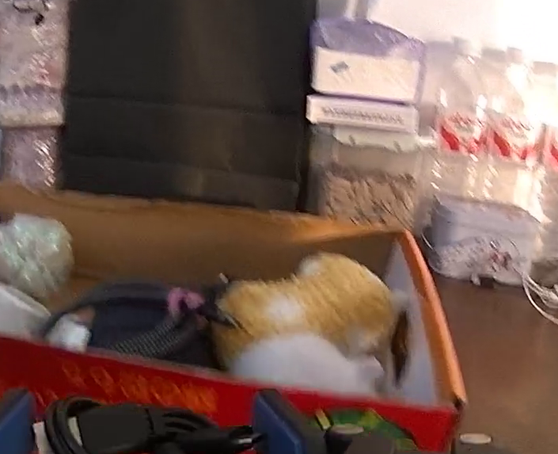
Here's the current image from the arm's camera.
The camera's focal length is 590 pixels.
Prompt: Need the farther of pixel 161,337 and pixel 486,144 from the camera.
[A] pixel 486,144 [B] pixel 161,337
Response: A

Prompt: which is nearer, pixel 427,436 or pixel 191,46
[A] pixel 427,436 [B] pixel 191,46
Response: A

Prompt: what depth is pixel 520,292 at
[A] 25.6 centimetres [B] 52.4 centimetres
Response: B

